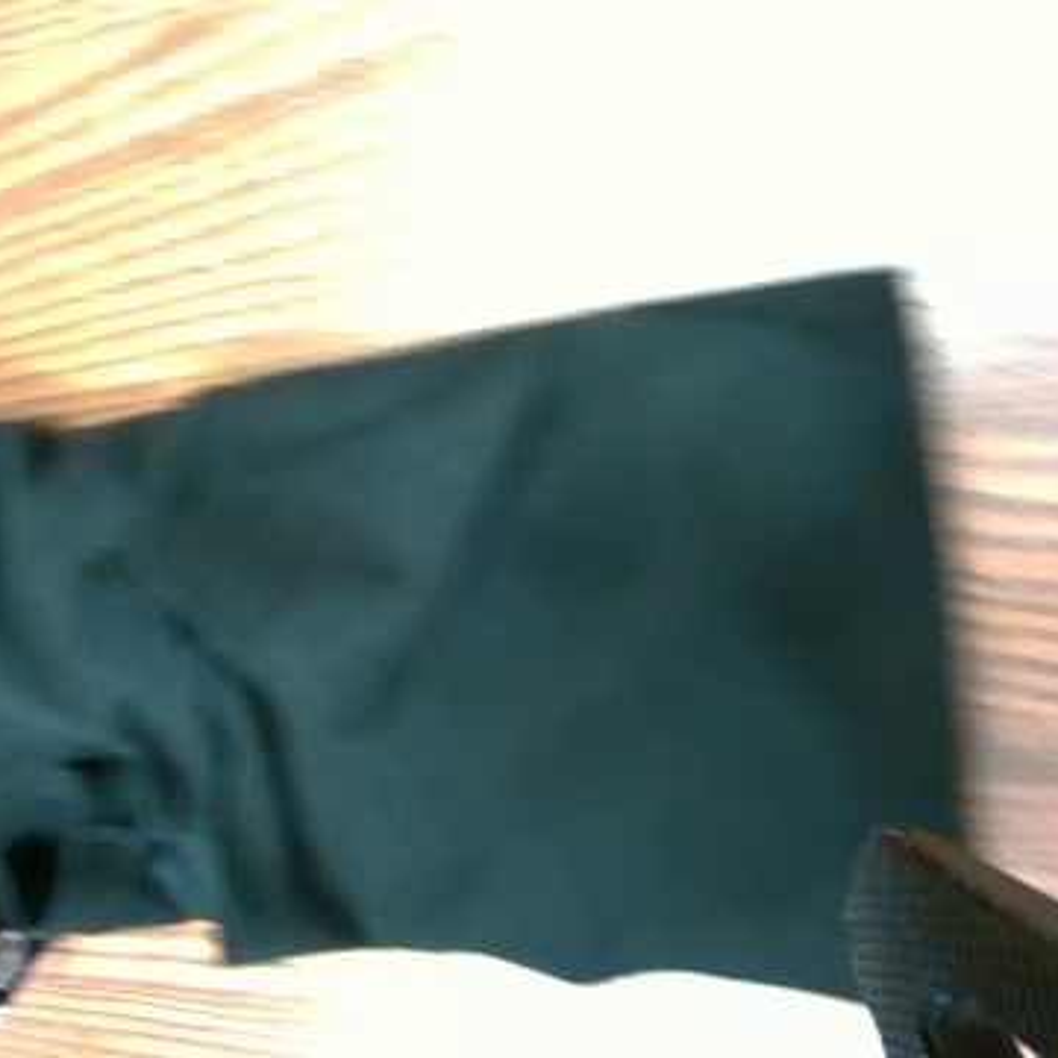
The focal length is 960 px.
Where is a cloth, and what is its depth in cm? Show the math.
Pixel: (421, 648)
Edges: (306, 370), (361, 944)
Span in the image = √((361 − 306)² + (944 − 370)²) = 577 px
Actual span ≈ 16.6 cm
Depth = focal length × actual span / span in the image = 960 × 16.6 / 577 = 27.6 cm
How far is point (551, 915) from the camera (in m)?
0.258
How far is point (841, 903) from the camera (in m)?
0.234
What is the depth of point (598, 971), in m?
0.258
